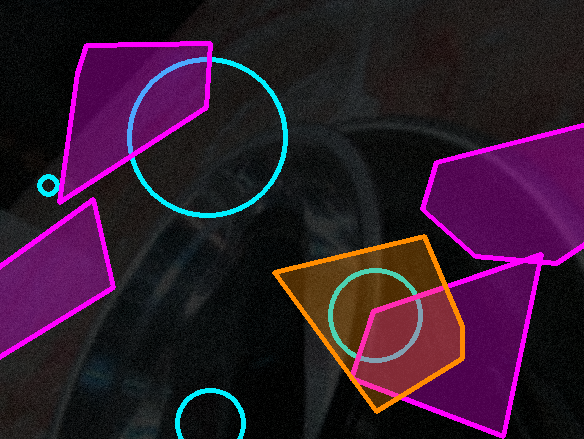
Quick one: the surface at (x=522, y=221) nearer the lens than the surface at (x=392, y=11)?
Yes.

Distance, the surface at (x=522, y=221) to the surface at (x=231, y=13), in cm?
~51.5 cm.

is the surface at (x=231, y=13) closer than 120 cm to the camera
Yes.

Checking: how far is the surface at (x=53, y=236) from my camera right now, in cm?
~51.3 cm.

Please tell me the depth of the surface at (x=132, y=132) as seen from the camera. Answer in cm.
~53.6 cm.

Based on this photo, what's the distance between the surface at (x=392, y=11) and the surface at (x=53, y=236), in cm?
~43.5 cm.

